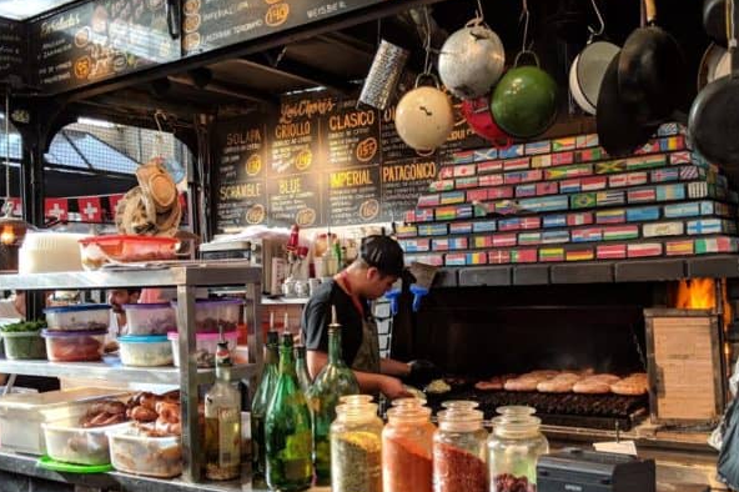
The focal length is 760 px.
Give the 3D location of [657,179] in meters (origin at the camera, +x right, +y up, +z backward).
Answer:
(1.33, 0.31, -3.48)

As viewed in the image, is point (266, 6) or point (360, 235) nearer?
point (266, 6)

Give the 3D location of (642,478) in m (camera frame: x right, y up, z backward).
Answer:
(0.61, -0.52, -1.71)

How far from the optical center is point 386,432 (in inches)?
75.3

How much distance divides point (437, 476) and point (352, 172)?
140 inches

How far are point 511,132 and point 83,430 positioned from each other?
2081mm

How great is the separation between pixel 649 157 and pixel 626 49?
43.1 inches

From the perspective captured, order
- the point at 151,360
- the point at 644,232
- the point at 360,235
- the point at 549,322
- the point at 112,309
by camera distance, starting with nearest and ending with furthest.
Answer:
1. the point at 151,360
2. the point at 112,309
3. the point at 644,232
4. the point at 549,322
5. the point at 360,235

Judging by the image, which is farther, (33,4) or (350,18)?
(33,4)

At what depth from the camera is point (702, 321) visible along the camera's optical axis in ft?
10.8

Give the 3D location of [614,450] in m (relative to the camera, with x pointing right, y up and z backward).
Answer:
(0.66, -0.55, -2.06)

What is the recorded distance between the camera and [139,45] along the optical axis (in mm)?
4260

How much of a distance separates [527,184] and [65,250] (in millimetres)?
2186

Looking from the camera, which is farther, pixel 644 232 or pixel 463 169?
pixel 463 169

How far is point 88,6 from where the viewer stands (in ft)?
15.1

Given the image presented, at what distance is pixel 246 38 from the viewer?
3821 mm

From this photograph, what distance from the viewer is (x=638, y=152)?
3532 millimetres

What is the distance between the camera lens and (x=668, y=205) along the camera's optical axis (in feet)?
11.2

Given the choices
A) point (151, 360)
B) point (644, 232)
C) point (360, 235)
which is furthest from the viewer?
point (360, 235)

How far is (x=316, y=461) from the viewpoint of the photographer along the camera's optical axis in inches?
84.4

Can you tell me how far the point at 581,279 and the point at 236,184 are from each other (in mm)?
3139

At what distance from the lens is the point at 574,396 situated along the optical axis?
3.64m

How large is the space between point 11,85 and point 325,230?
2199mm
